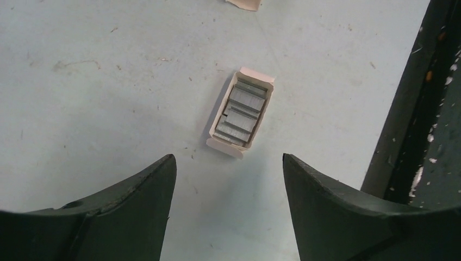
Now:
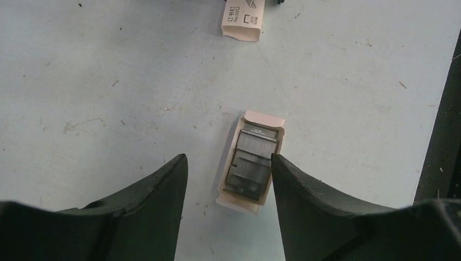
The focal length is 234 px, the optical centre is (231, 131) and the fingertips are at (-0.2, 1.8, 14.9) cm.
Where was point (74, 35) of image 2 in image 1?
out of view
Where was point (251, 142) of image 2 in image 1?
[242, 96]
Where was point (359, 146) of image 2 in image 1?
[333, 111]
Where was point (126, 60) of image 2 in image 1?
[127, 9]
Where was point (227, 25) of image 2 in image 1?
out of view
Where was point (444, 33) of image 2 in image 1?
[407, 29]
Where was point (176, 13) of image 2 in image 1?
out of view
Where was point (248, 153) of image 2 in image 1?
[239, 104]
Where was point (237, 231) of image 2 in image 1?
[222, 172]
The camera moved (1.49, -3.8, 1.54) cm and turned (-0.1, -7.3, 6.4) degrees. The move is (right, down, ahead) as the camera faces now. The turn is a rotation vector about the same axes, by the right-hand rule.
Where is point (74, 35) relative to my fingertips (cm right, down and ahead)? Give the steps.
Same point in image 1: out of view, so can't triangulate
Depth ≈ 22.1 cm
Right of the camera ≈ -15.0 cm
Down from the camera ≈ -9.2 cm
Offset = (right, down, depth) - fingertips = (-15.0, -9.2, 22.1) - (-0.2, 1.8, 14.9) = (-14.8, -11.0, 7.2) cm
Between the fingers? no
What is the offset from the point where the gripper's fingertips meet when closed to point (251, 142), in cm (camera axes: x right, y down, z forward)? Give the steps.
Same point in image 1: (242, 96)
Lens distortion: small
Corrected for the turn = (242, 96) rotated by (0.1, 7.3, -6.4) degrees = (268, 92)
Disparity in y = 92 - 142 = -50 px
Pixels from centre = 92 - 131 = -39 px
Depth = (focal length · move down - pixels from centre · move ahead) / disparity = (234 · (-3.8) - (-39) · 1.54) / (-50) = (-889.2 - (-60.06)) / (-50) = -829.14 / (-50) = 16.6 cm
Right of the camera = (x - centre x) · depth / focal length = (251 - 231) · 16.6 / 234 = 1.4 cm
Down from the camera = (y - centre y) · depth / focal length = (142 - 131) · 16.6 / 234 = 0.8 cm
Offset = (right, down, depth) - fingertips = (1.4, 0.8, 16.6) - (-0.2, 1.8, 14.9) = (1.6, -1.0, 1.7) cm
Between the fingers? no
